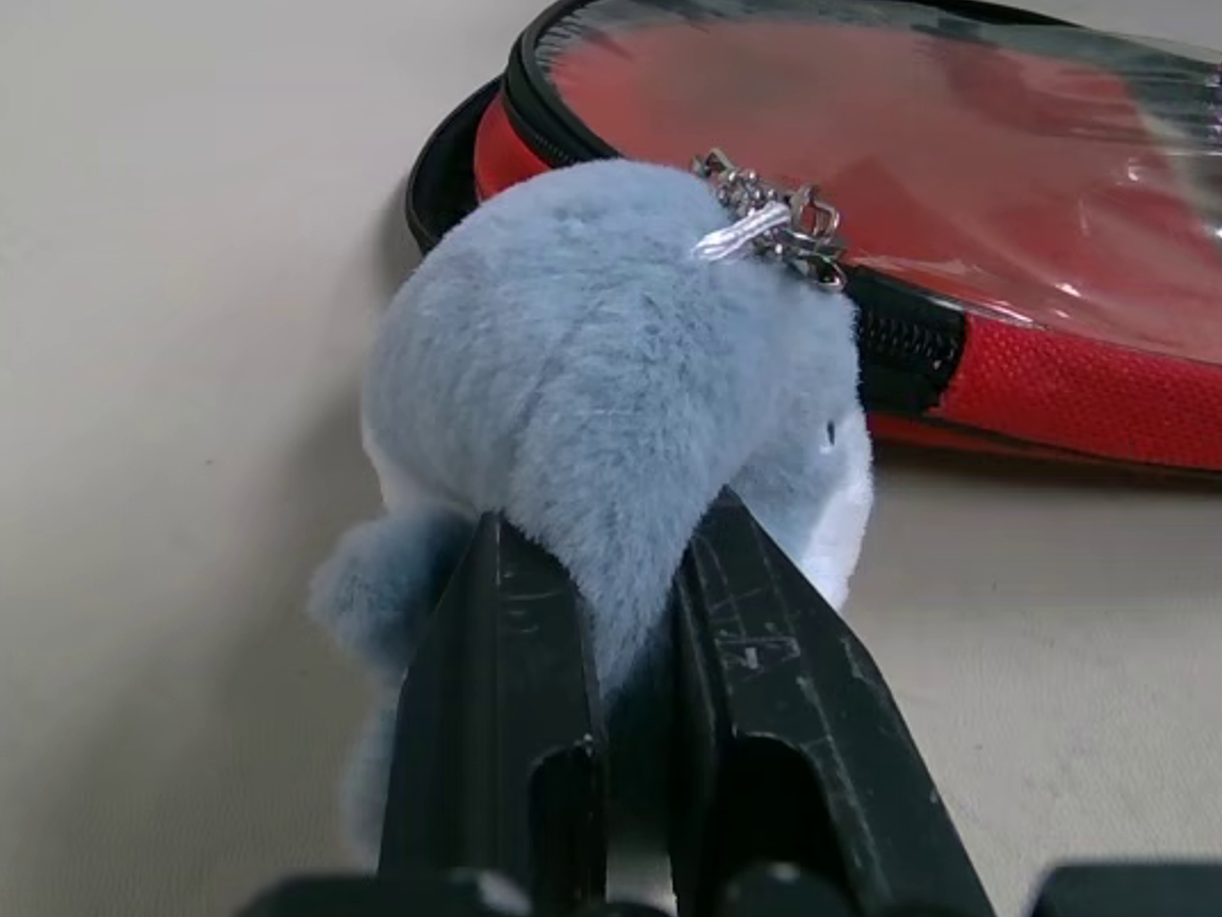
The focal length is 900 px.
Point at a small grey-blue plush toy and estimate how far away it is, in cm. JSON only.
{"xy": [577, 375], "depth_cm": 7.7}
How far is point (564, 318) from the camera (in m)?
0.081
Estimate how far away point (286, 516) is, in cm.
15.6
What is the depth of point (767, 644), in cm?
6.6
